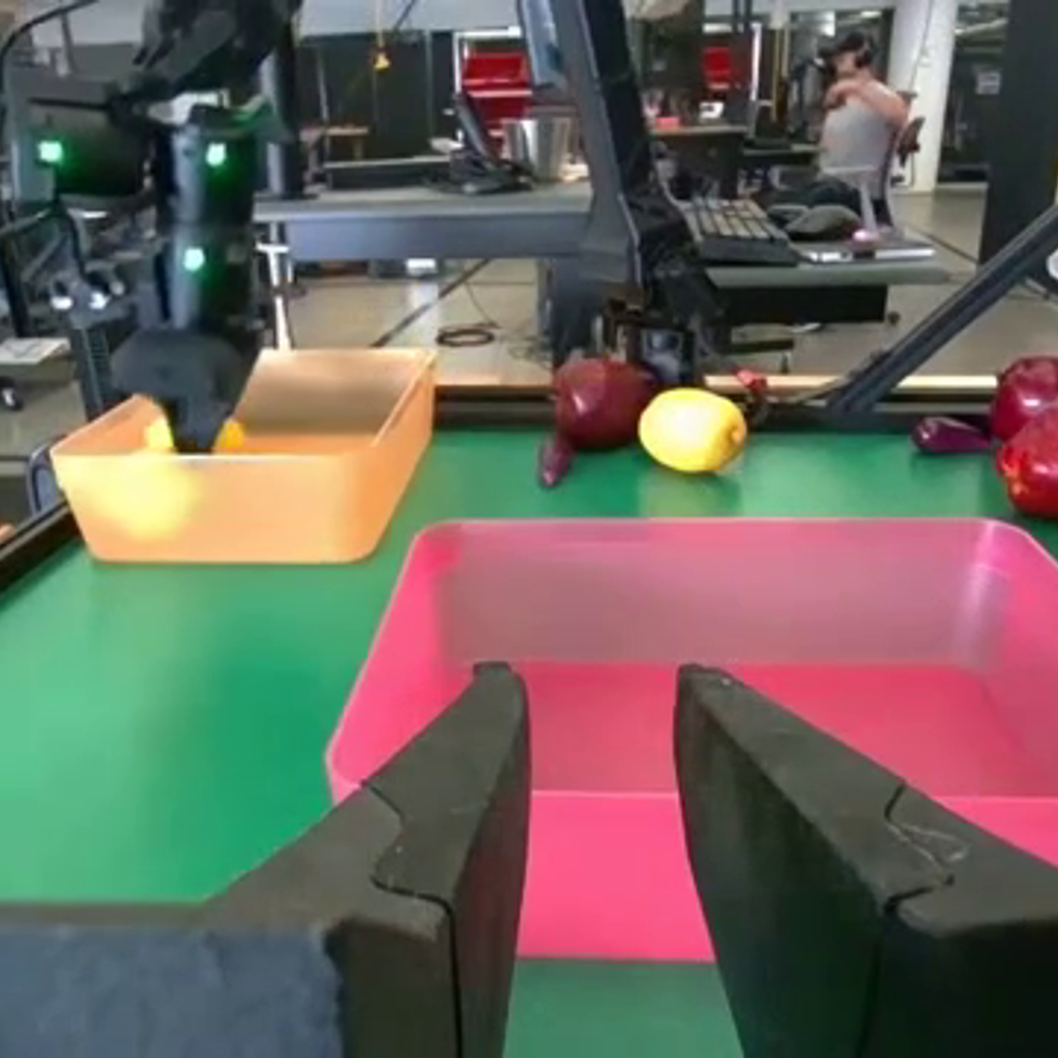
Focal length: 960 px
On which side should I place a label so it sits over the lemon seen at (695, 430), left or right?
=> right
After flipping this image so top swaps with bottom, is the lemon on the right or left?
=> right
